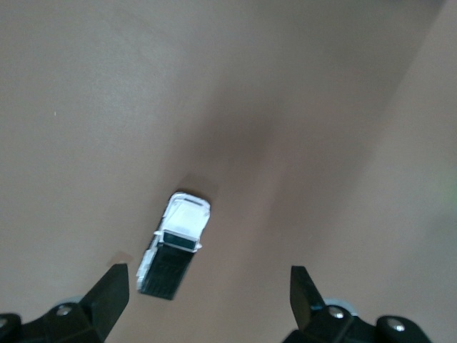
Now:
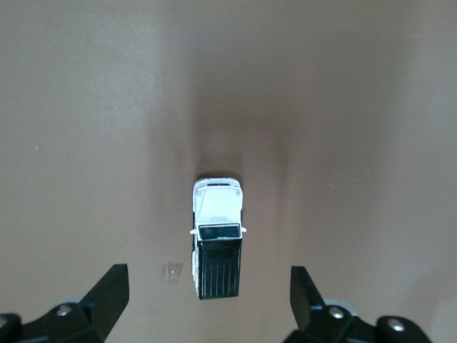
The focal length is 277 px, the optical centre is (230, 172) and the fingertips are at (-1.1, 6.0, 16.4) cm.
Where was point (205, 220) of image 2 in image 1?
[171, 227]
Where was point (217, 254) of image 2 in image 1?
[170, 258]
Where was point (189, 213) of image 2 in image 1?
[159, 216]
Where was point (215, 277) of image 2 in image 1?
[159, 277]
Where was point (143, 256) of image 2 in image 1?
[100, 240]
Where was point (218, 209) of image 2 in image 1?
[185, 221]
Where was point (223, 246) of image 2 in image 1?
[178, 253]
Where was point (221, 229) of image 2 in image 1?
[181, 239]
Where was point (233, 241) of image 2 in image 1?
[187, 252]
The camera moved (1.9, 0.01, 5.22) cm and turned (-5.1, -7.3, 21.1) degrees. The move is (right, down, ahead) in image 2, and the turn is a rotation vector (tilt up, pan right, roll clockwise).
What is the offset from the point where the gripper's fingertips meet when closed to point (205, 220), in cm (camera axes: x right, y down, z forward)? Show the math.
In image 1: (171, 227)
Lens distortion: small
Corrected for the turn = (171, 227) rotated by (5.1, 7.3, -21.1) degrees = (225, 212)
Disparity in x = 225 - 205 = 20 px
Pixels from centre = 225 - 230 = -5 px
Depth = (focal length * move right - pixels from centre * move ahead) / disparity = (277 * 1.9 - (-5) * 5.22) / 20 = (526.3 - (-26.1)) / 20 = 552.4 / 20 = 27.6 cm
Right of the camera = (x - centre x) * depth / focal length = (205 - 230) * 27.6 / 277 = -2.5 cm
Down from the camera = (y - centre y) * depth / focal length = (220 - 172) * 27.6 / 277 = 4.8 cm
From the fingertips = (right, down, depth) - fingertips = (-2.5, 4.8, 27.6) - (-1.1, 6.0, 16.4) = (-1.4, -1.2, 11.2) cm
Is that point where the fingertips would close? no
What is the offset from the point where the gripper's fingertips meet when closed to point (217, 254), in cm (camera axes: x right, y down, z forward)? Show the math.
In image 1: (170, 258)
Lens distortion: small
Corrected for the turn = (170, 258) rotated by (5.1, 7.3, -21.1) degrees = (235, 240)
Disparity in x = 235 - 217 = 18 px
Pixels from centre = 235 - 230 = 5 px
Depth = (focal length * move right - pixels from centre * move ahead) / disparity = (277 * 1.9 - 5 * 5.22) / 18 = (526.3 - 26.1) / 18 = 500.2 / 18 = 27.8 cm
Right of the camera = (x - centre x) * depth / focal length = (217 - 230) * 27.8 / 277 = -1.3 cm
Down from the camera = (y - centre y) * depth / focal length = (254 - 172) * 27.8 / 277 = 8.2 cm
From the fingertips = (right, down, depth) - fingertips = (-1.3, 8.2, 27.8) - (-1.1, 6.0, 16.4) = (-0.2, 2.2, 11.4) cm
Is that point where the fingertips would close? no
